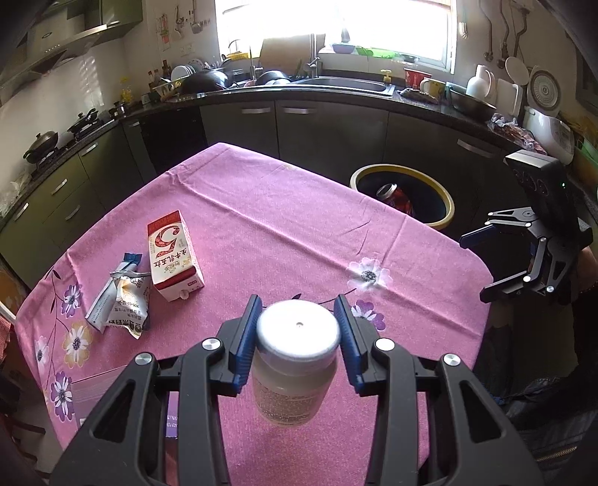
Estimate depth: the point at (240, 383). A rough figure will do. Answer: Somewhere near 7 cm.
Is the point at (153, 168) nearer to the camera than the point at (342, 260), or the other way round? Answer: The point at (342, 260), I think.
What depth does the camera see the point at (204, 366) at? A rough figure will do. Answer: Depth: 7 cm.
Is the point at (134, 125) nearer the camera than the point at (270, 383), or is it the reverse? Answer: The point at (270, 383), it seems.
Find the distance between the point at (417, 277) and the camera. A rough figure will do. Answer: Looks like 24 cm.
